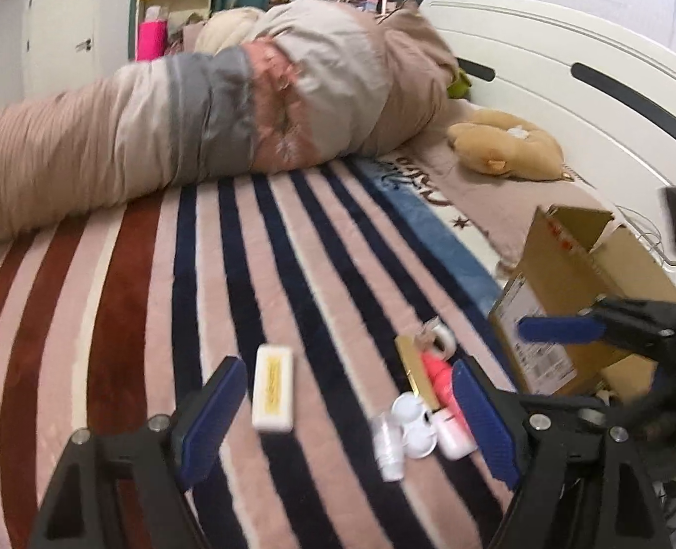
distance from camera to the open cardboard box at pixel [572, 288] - 21.1 cm
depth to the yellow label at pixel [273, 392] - 24.9 cm
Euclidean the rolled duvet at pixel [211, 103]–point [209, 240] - 23.3 cm
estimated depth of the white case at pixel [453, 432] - 23.5 cm
